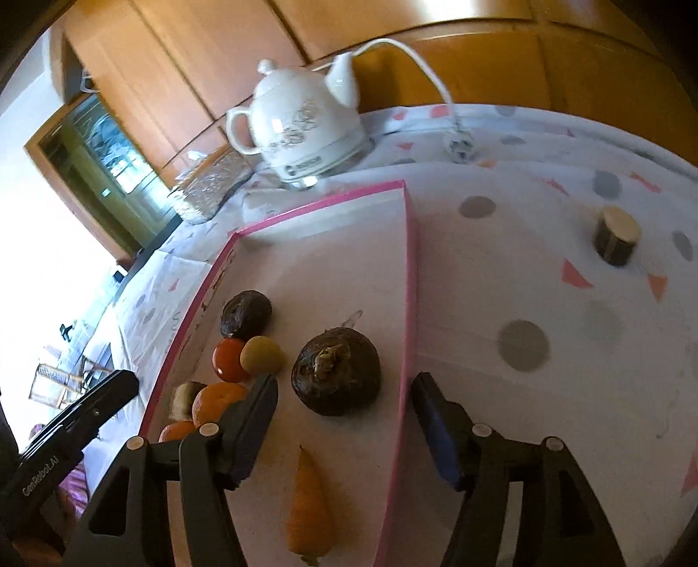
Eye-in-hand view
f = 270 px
which one is more distant the carrot @ (307,510) or the white floral kettle @ (305,127) the white floral kettle
How far does the camera sit from the small tan fruit @ (261,356)? No need to be exact. 15 cm
Distance from camera: which is greater, the red tomato @ (227,359) or the silver tissue box @ (209,187)? the silver tissue box
Which object, point (536,374) or the dark flat round fruit @ (246,314), has more distance to the camera? the dark flat round fruit @ (246,314)
